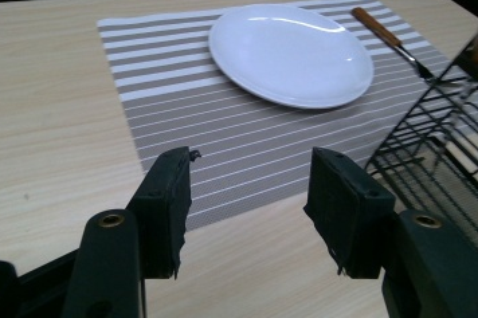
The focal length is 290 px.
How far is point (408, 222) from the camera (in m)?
0.067
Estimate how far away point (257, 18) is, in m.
0.399
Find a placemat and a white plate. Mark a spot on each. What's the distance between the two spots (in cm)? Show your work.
Placemat: at (211, 130), depth ≈ 28.8 cm
White plate: at (292, 53), depth ≈ 37.1 cm
Difference across the image ≈ 14.5 cm
Depth difference = 37.1 − 28.8 = 8.3 cm
Distance = √(difference across the image² + depth difference²) = √(14.5² + 8.3²) = 16.7 cm
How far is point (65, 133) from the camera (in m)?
0.267
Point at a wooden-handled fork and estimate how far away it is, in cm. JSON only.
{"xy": [390, 39], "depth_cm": 41.4}
